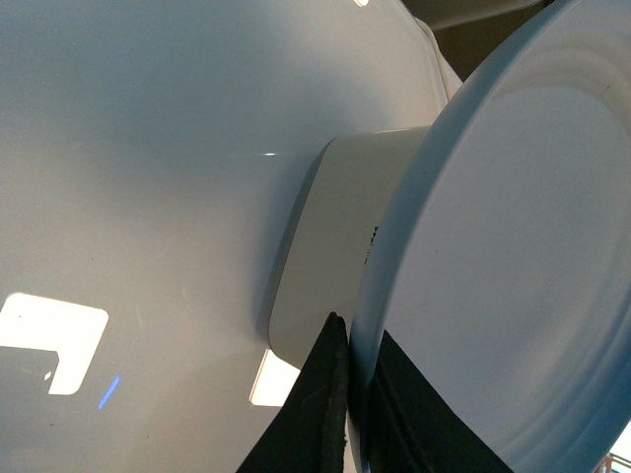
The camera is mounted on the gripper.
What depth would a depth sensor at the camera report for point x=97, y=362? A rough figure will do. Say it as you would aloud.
Twelve inches
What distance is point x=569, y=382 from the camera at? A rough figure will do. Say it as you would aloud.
Eight inches
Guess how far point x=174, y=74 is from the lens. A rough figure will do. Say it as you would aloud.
Thirteen inches
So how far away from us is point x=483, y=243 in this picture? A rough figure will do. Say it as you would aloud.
Five inches
